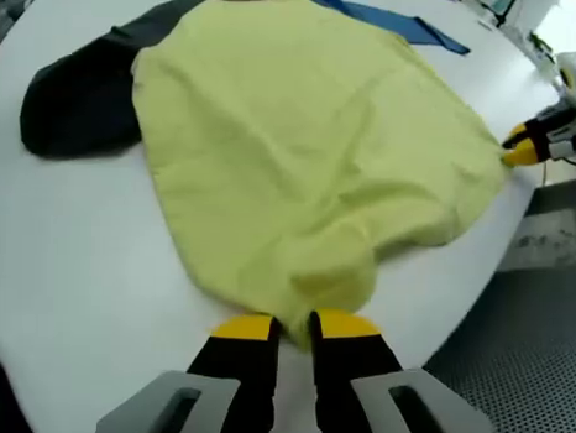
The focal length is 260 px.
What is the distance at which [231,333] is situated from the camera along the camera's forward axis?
93mm

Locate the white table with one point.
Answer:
(55, 255)

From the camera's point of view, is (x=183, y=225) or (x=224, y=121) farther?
(x=224, y=121)

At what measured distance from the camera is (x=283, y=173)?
0.541ft

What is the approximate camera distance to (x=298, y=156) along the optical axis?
17.4 centimetres

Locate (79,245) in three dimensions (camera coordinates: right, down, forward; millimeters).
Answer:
(-125, 21, 121)

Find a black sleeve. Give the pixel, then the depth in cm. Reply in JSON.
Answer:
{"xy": [79, 107], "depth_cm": 14.4}

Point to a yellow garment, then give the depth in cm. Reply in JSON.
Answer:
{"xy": [302, 131], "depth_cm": 18.3}

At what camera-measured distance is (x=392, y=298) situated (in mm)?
147

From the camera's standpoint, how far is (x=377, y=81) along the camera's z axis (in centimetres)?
23.4

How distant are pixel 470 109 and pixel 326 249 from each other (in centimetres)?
30.1

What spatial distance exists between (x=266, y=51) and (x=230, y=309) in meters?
0.225

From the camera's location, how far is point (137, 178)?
0.477ft

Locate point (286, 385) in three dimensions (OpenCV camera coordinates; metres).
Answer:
(-0.002, 0.089, 0.117)

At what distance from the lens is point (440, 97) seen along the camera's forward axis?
0.836ft

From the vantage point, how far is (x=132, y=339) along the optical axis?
0.110m

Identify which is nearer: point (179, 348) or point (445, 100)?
point (179, 348)

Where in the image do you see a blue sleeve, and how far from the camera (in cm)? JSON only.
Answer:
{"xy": [394, 20], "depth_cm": 34.9}

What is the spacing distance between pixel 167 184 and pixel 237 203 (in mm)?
45

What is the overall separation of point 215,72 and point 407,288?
22.0cm

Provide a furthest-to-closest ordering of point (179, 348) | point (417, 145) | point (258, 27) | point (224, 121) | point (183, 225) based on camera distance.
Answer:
point (258, 27) → point (417, 145) → point (224, 121) → point (183, 225) → point (179, 348)
